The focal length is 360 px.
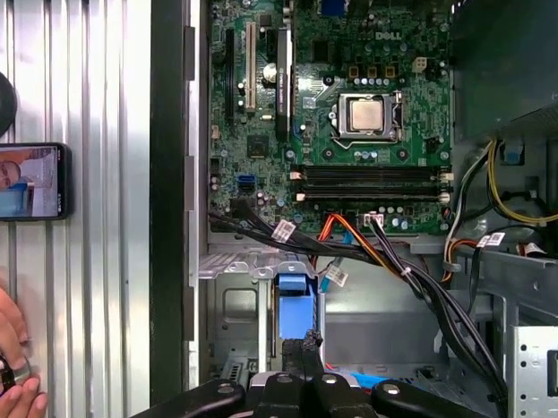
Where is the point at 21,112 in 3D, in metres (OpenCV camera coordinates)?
(-0.274, -0.103, 0.373)

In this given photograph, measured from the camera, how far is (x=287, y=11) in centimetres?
30.2

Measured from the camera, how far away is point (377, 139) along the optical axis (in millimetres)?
354

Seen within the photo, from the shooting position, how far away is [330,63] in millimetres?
359

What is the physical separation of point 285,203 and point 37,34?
320 mm

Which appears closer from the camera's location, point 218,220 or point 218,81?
point 218,220

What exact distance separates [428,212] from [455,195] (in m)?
0.035

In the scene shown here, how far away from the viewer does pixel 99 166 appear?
37.3 cm

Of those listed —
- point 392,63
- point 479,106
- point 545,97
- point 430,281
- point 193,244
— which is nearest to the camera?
point 193,244

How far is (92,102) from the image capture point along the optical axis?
374mm

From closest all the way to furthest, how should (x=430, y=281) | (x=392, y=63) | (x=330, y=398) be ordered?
1. (x=330, y=398)
2. (x=430, y=281)
3. (x=392, y=63)

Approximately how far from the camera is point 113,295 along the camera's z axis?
0.370m

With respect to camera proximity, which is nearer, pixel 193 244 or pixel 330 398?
pixel 330 398

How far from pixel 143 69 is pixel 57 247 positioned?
20.9 centimetres

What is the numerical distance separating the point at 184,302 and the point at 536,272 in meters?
0.233

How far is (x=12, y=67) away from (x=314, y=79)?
0.321 meters

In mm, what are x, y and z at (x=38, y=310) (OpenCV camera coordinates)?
(-255, 107, 369)

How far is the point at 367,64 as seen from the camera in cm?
35.9

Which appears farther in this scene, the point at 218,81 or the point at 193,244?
the point at 218,81

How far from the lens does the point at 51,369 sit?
370 millimetres

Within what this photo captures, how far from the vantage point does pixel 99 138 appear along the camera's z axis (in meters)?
0.373

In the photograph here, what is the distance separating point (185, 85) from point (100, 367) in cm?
32.1

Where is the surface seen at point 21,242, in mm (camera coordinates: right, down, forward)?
(-273, 35, 371)
